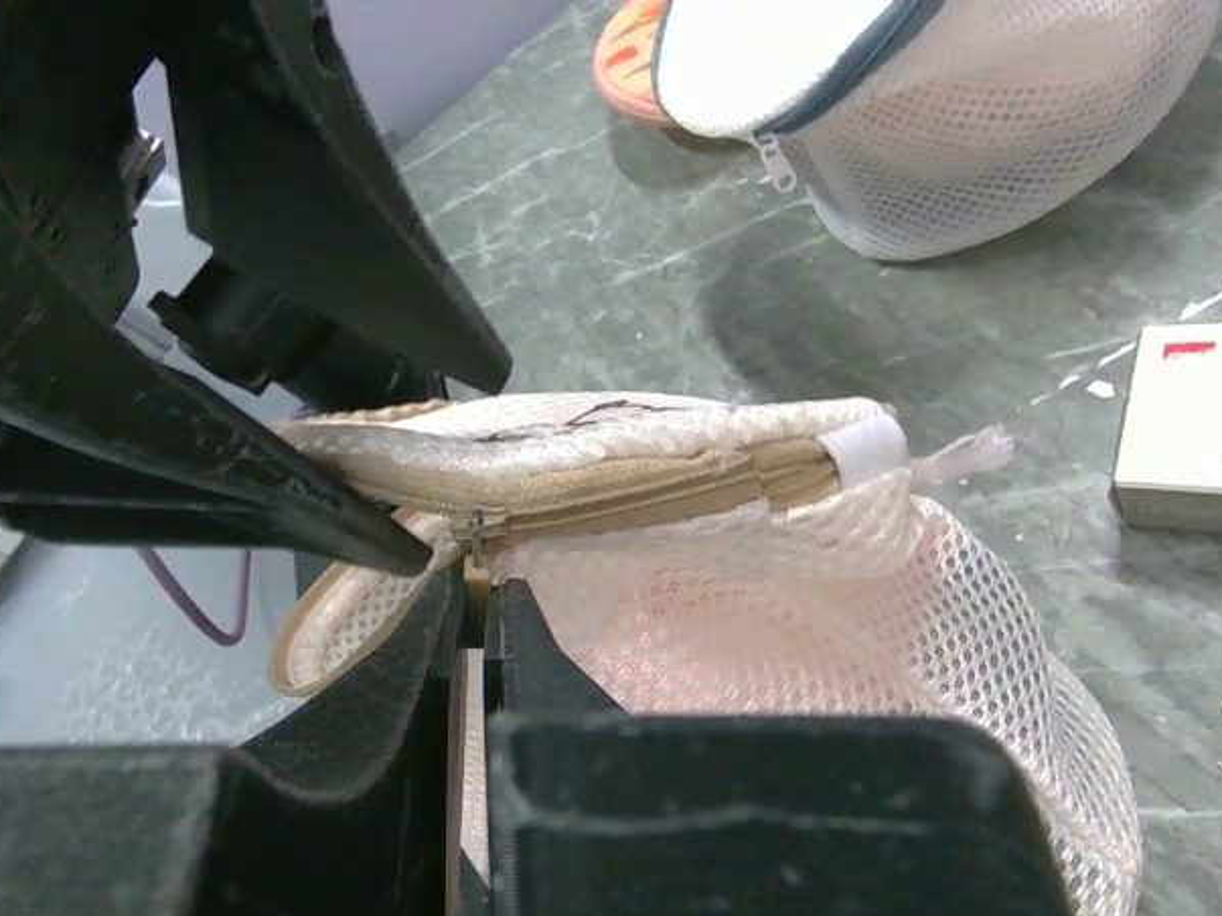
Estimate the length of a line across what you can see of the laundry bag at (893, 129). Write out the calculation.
True size: about 15.7 cm
Edges: (692, 129), (1152, 129)
Size in the image = 1152 - 692 = 460 px
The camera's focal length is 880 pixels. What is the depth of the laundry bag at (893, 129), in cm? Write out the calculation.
Depth = focal length * true size / size in the image = 880 * 15.7 / 460 = 30.0 cm
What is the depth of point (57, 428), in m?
0.114
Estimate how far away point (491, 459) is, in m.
0.148
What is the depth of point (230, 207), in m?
0.176
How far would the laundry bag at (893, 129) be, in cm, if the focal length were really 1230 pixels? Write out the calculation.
Depth = focal length * true size / size in the image = 1230 * 15.7 / 460 = 42.0 cm
